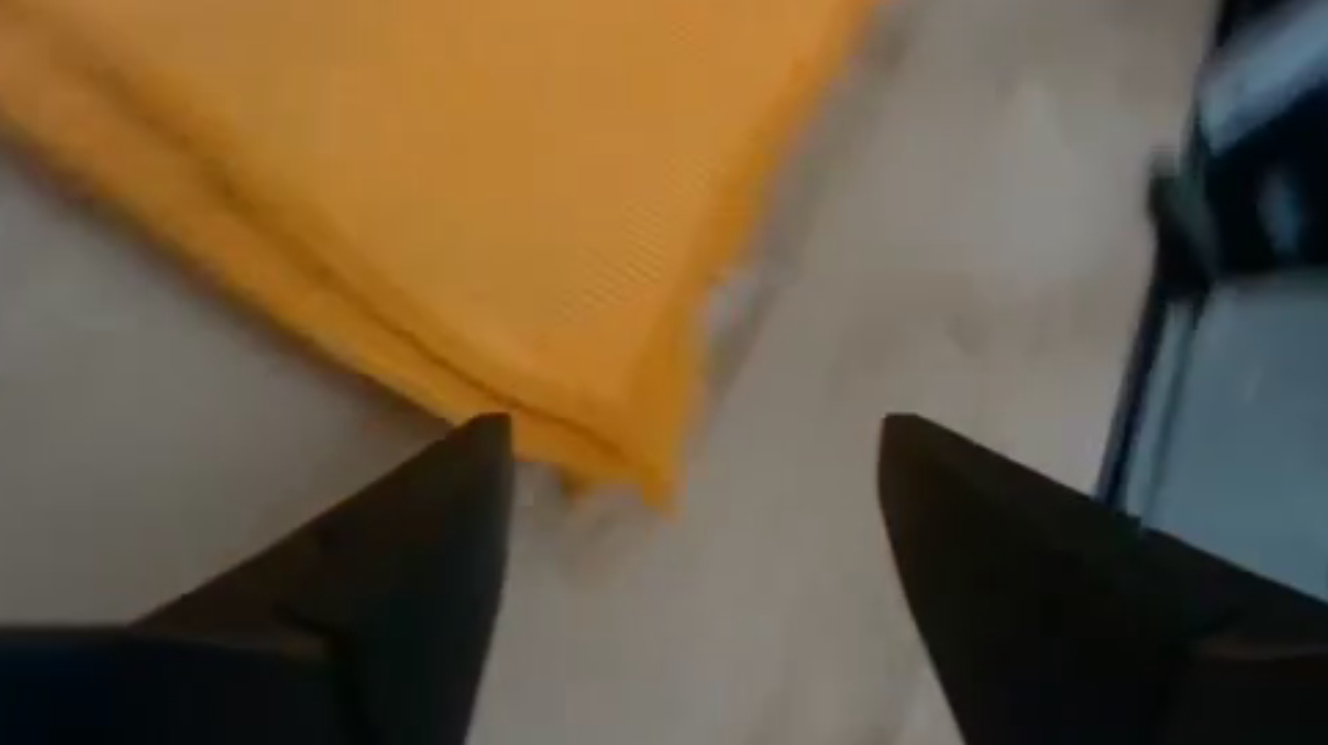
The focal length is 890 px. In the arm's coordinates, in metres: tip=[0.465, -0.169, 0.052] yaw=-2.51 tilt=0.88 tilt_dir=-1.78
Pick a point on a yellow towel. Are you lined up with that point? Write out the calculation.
Yellow towel: at (422, 39)
Spot straight below the gripper: (472, 467)
Gap right in the image ≈ -0.014 m
Gap up in the image ≈ 0.072 m
Image right, in the arm's axes = (cos(yaw), sin(yaw)) = (cos(-2.51), sin(-2.51)) = (-0.807, -0.590)
Image up, in the arm's axes = (-sin(yaw), cos(yaw)) = (0.590, -0.807)
Move = gap right * image right + gap up * image up = -0.014 * (-0.807, -0.590) + 0.072 * (0.590, -0.807) = (0.054, -0.050) m
Goal = tip + move = (0.465, -0.169) + (0.054, -0.050) = (0.519, -0.219) m
Distance to move = sqrt(0.054^2 + (-0.050)^2) = 0.074 m
Lined up (within 0.02 m)? 0.074 >= 0.02, so no
